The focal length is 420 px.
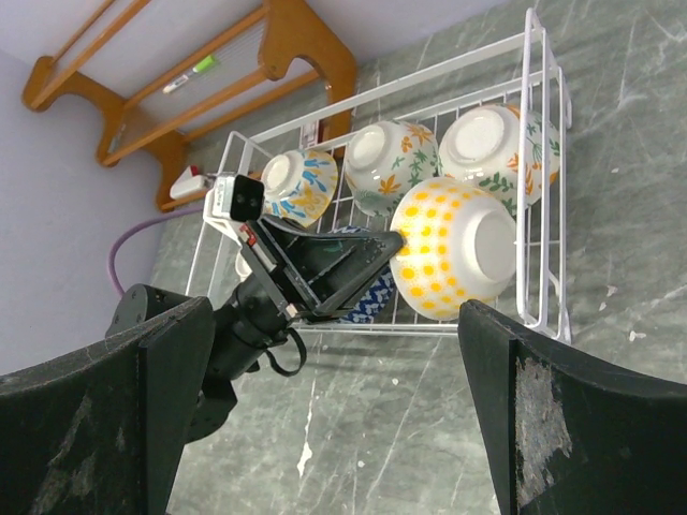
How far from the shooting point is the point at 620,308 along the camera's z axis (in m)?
0.35

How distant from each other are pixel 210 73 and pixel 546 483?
70.4cm

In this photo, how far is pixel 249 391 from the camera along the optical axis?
0.59m

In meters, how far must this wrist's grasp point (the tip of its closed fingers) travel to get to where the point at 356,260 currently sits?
0.18

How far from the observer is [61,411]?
6.7 centimetres

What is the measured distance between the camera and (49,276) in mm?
764

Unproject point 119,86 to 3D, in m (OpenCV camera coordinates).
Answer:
(-0.456, -0.331, 0.822)

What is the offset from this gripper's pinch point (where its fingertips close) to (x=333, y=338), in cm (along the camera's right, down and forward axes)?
(-2.0, 8.8, 38.0)

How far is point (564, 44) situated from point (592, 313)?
0.30 m

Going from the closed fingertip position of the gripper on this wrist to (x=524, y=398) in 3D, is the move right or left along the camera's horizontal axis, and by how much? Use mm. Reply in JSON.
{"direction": "right", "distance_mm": 43}

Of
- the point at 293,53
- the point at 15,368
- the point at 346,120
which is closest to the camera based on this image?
the point at 293,53

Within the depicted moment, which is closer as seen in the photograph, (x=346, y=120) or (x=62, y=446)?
(x=62, y=446)

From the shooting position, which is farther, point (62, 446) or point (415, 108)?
point (415, 108)

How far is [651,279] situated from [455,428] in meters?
0.22

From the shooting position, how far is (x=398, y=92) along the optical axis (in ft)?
1.97

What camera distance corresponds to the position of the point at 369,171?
0.45 m

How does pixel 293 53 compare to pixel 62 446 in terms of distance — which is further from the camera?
pixel 293 53

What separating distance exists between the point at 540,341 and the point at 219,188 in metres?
0.33

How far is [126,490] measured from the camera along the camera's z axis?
8.8 centimetres

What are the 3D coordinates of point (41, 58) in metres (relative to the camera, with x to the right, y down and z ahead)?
(-0.550, -0.348, 0.740)

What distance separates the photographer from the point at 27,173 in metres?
0.75

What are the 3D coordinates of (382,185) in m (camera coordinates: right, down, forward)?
(0.033, -0.074, 0.449)

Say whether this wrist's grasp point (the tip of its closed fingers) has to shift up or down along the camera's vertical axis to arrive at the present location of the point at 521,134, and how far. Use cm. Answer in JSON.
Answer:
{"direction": "up", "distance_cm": 10.3}

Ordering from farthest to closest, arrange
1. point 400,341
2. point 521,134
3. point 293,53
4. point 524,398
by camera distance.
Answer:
1. point 293,53
2. point 400,341
3. point 521,134
4. point 524,398

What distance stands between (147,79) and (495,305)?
0.76 metres

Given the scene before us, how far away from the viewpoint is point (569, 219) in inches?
15.78

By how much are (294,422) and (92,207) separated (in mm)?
616
